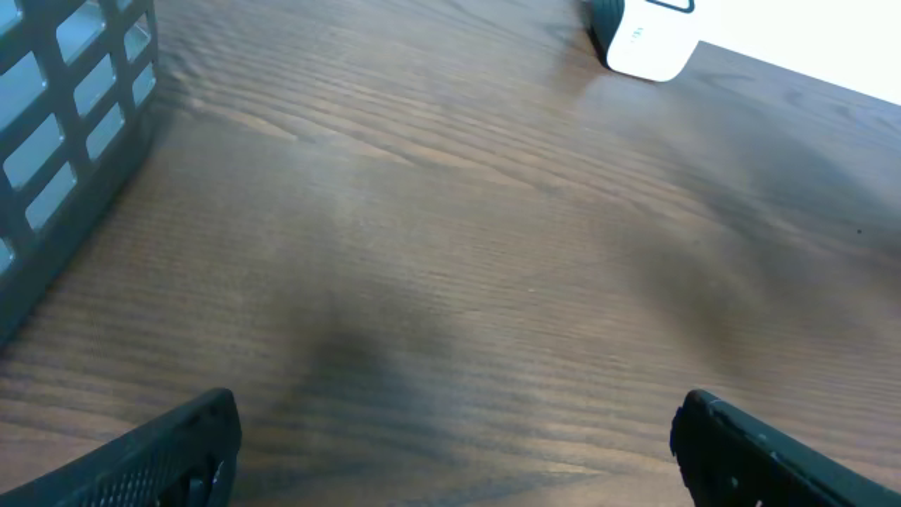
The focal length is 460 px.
Compute the lateral displacement of the white block at (646, 35) from the center of the fingertips. I need it in centimetres.
Right by 18.2 centimeters.

In the camera's picture, would you move the gripper up or down to point at the white block at (646, 35)?
Up.

How far must I push the gripper forward so the fingertips line up with the white block at (646, 35)? I need it in centimetres.
40.3 centimeters.

